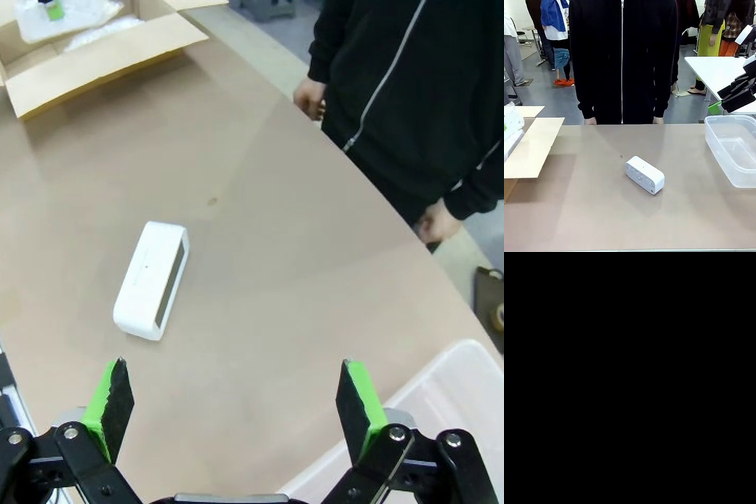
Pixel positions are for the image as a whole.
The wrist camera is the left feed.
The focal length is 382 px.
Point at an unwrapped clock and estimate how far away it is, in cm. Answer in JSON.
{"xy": [151, 277], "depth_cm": 42.3}
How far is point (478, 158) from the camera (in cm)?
50.3
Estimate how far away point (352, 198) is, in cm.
55.7
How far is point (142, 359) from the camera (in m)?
0.454
